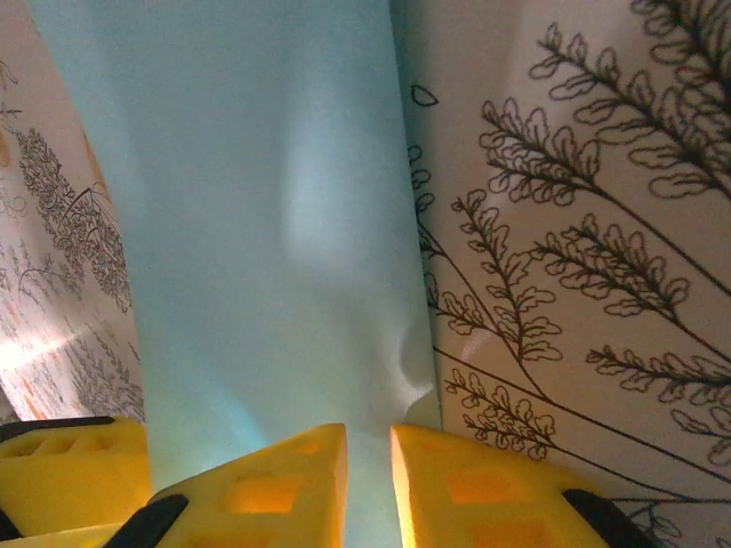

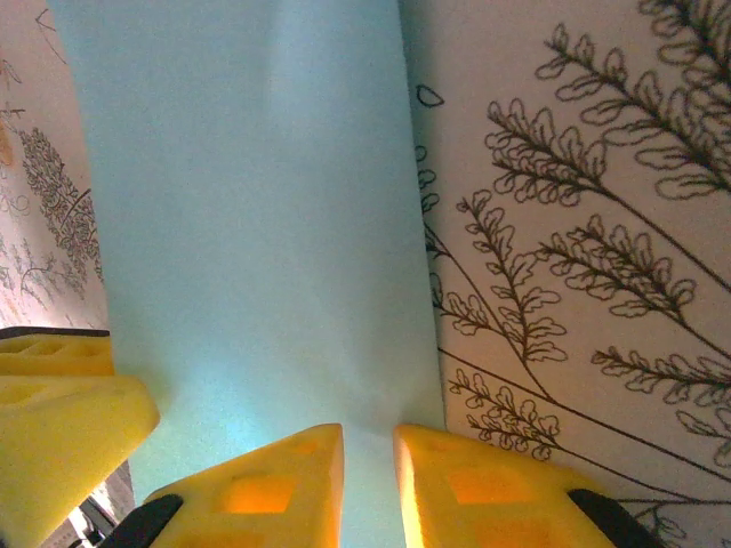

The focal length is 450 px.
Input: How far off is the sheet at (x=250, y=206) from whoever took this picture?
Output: roughly 8.7 centimeters
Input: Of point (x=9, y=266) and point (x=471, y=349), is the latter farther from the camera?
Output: no
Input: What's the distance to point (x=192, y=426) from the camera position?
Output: roughly 13.7 centimeters
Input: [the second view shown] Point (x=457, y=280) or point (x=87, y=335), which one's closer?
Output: point (x=457, y=280)
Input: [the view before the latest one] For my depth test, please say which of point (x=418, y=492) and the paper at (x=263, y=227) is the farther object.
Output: the paper at (x=263, y=227)
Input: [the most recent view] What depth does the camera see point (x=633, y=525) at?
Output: roughly 5.5 centimeters
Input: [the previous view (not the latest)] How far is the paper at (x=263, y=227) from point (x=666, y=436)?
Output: roughly 7.4 centimeters
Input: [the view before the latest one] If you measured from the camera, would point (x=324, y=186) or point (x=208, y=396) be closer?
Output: point (x=324, y=186)
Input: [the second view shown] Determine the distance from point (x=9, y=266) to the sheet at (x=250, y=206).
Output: roughly 24.7 centimeters
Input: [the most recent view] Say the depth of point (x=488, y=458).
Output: roughly 7.3 centimeters
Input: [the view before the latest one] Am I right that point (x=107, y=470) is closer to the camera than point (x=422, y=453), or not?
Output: no
